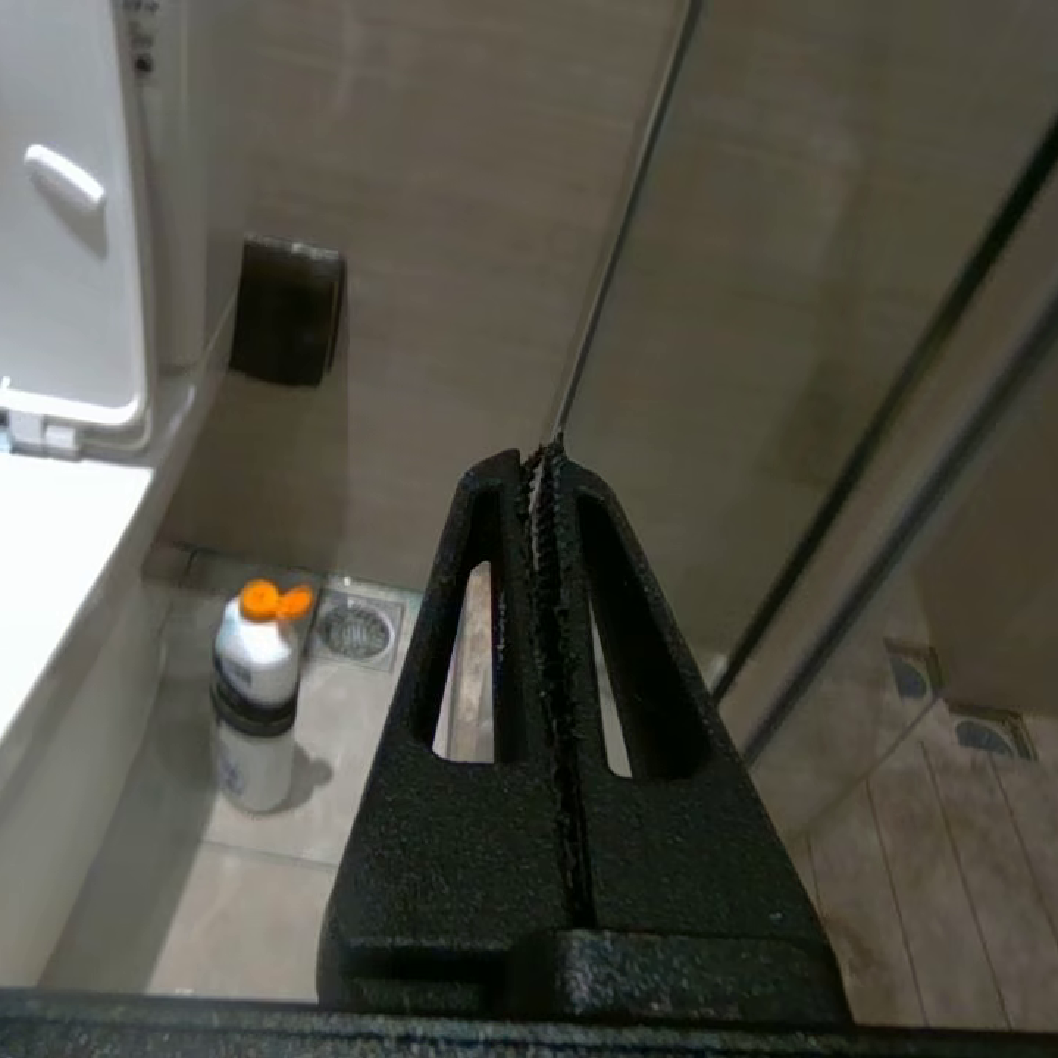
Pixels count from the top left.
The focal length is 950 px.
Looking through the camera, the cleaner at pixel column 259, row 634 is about 0.744 meters away.
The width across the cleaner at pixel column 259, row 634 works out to 0.071 meters.
